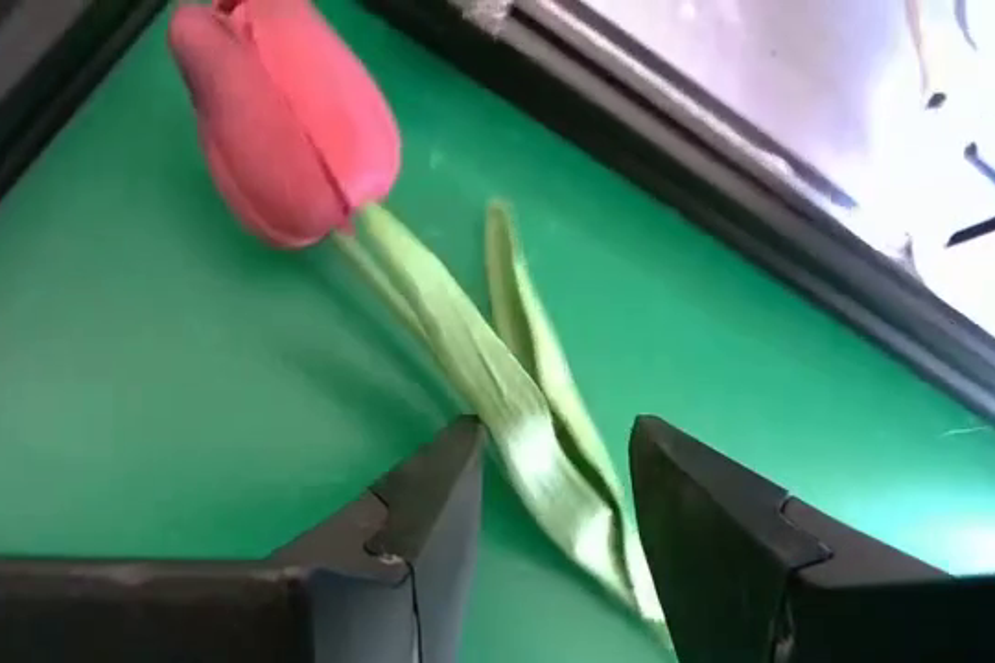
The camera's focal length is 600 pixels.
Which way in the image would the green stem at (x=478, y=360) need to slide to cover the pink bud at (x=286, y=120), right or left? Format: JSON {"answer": "left"}
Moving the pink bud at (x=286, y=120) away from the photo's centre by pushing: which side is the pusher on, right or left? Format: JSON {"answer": "right"}
